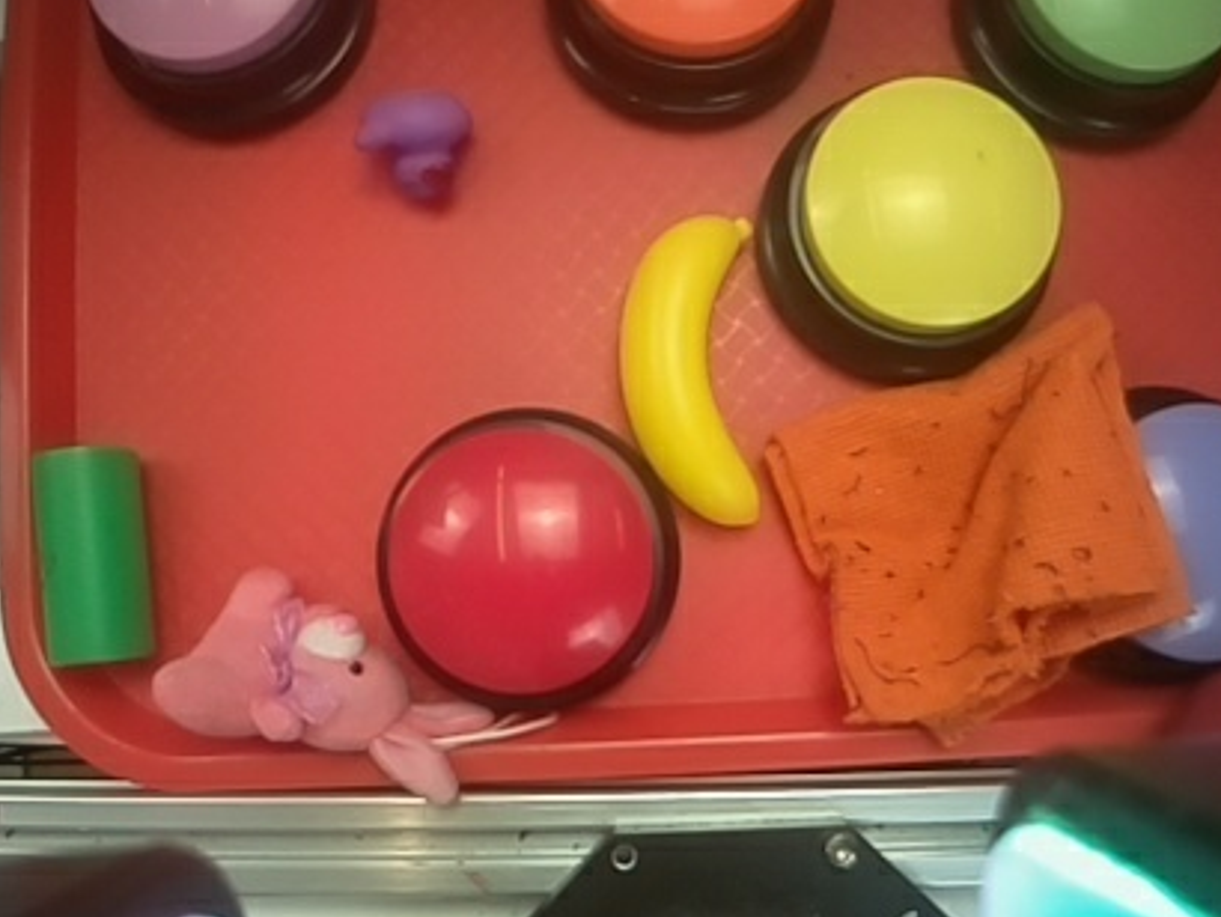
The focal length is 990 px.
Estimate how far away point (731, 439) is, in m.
0.289
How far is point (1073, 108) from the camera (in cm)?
28.8
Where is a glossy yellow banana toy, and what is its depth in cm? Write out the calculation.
Location: (683, 266)
Opposite edges: (682, 222), (692, 511)
Span in the image = √((692 − 682)² + (511 − 222)²) = 289 px
True span ≈ 8.3 cm
Distance from the camera = focal length × true span ÷ span in the image = 990 × 8.3 ÷ 289 = 28.4 cm
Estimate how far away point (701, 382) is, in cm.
27.7
